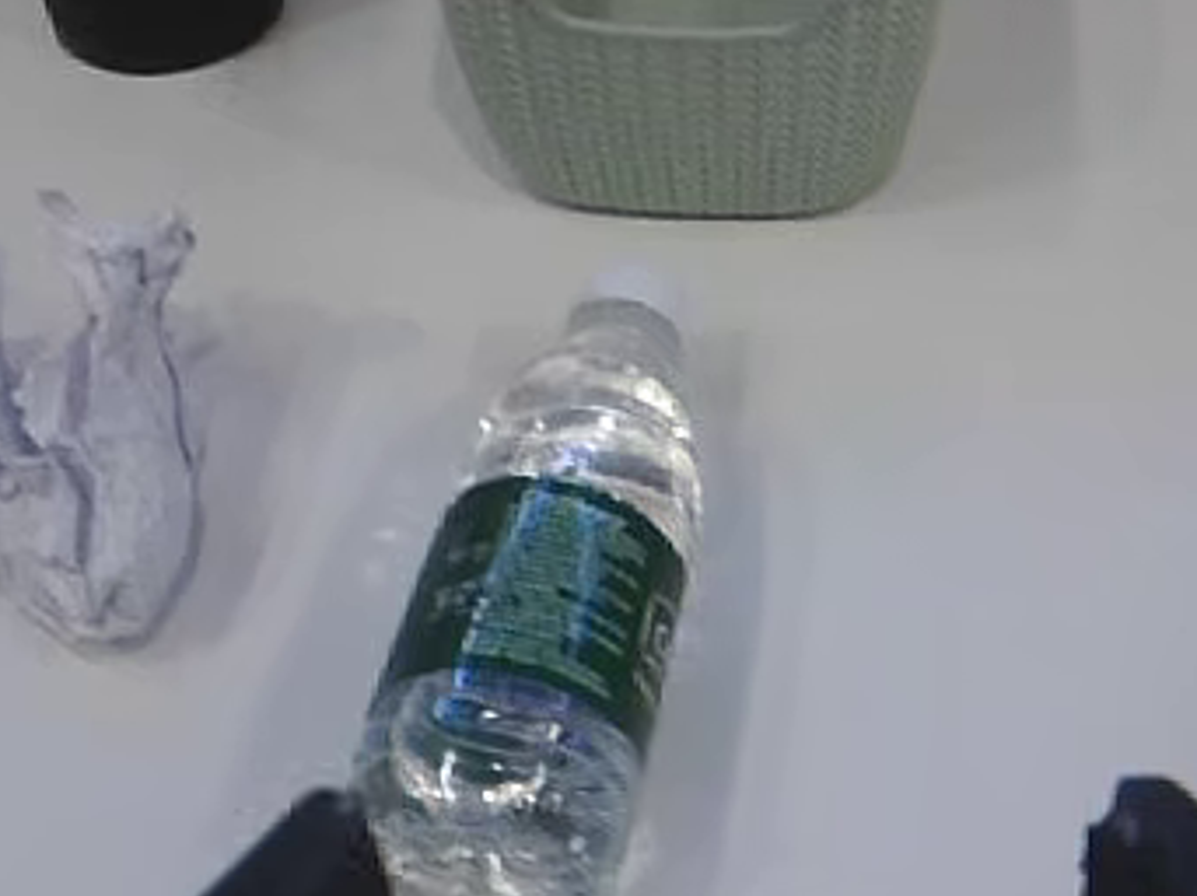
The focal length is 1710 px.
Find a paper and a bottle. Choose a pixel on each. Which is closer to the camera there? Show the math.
Paper: pixel (64, 484), depth ~ 41.8 cm
Bottle: pixel (509, 729), depth ~ 34.5 cm
Comparison: 34.5 < 41.8
Closer to the camera: bottle
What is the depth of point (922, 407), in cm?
48.0
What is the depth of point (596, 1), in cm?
46.5
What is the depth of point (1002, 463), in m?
0.466
